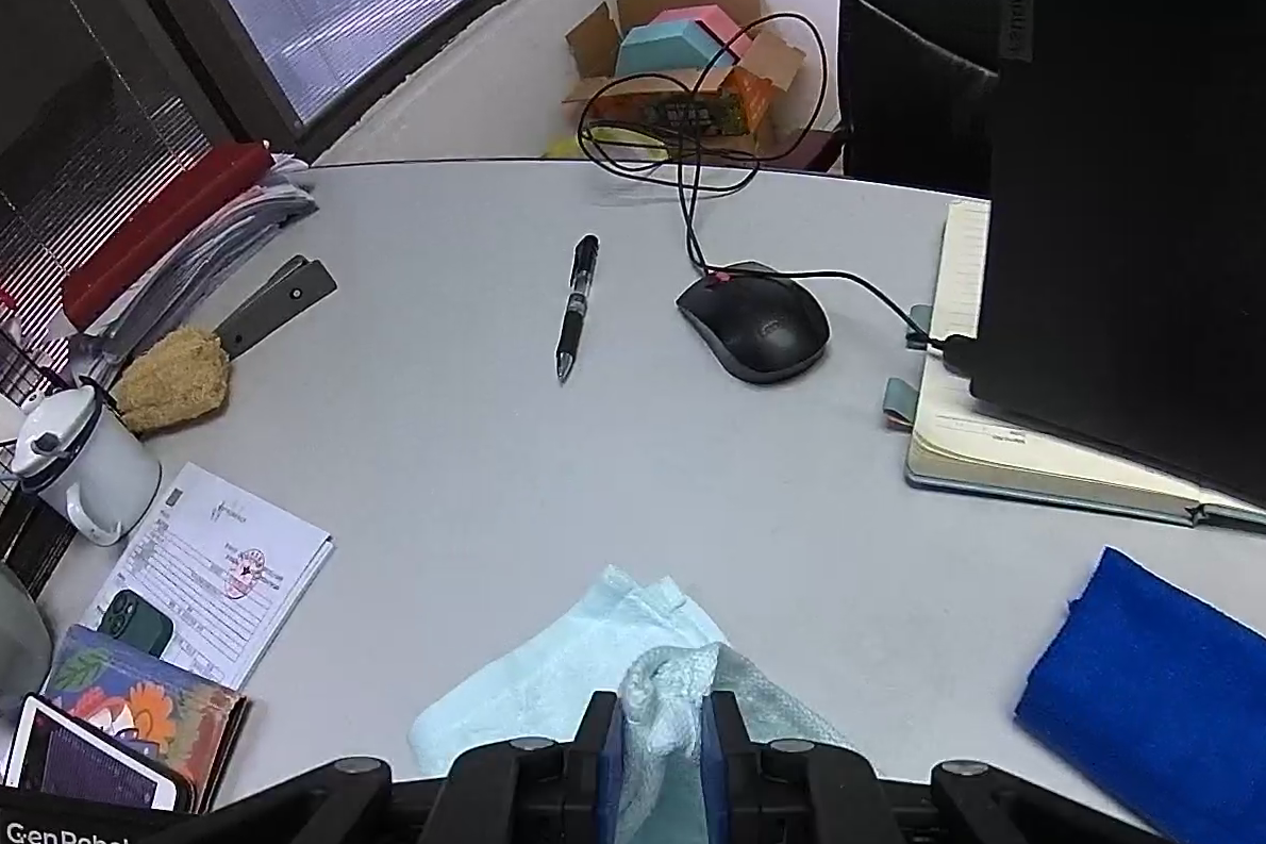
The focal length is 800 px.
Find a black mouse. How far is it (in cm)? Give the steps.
Position in the image: (758, 327)
Edge pixels: (713, 354), (800, 286)
Apparent size = √((800 - 713)² + (354 - 286)²) = 110 px
Real size ≈ 6.2 cm
Depth = focal length · real size / apparent size = 800 · 6.2 / 110 = 45.1 cm
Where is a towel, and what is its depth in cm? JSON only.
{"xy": [539, 694], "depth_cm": 35.7}
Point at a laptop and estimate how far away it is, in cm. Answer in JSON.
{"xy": [1242, 258], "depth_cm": 21.1}
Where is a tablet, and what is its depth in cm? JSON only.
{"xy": [98, 768], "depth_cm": 37.6}
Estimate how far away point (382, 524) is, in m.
0.454
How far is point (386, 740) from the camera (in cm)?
37.0
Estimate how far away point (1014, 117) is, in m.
0.226
